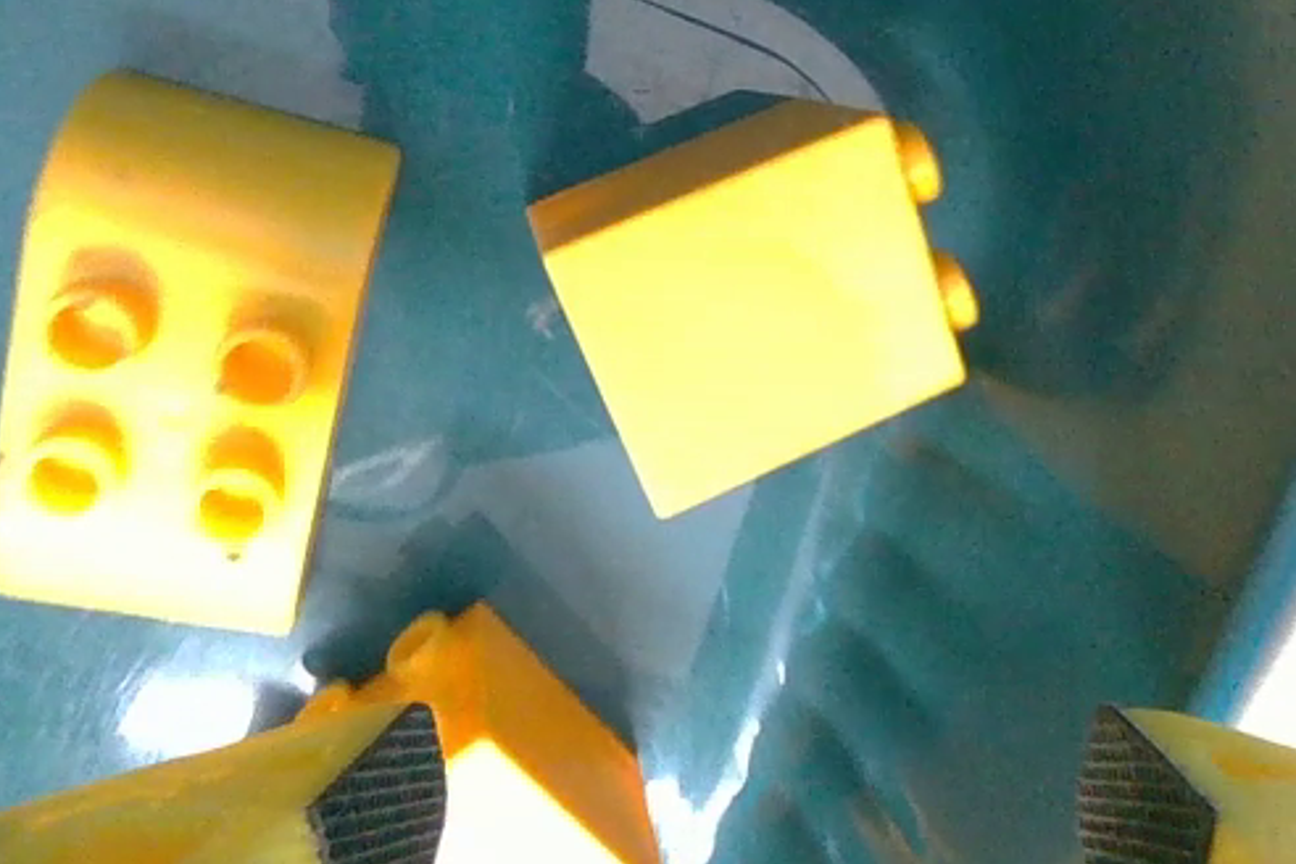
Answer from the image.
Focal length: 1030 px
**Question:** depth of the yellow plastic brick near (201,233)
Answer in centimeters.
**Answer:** 10.6cm

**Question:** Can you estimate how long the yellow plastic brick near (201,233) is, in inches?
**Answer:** 2.3in

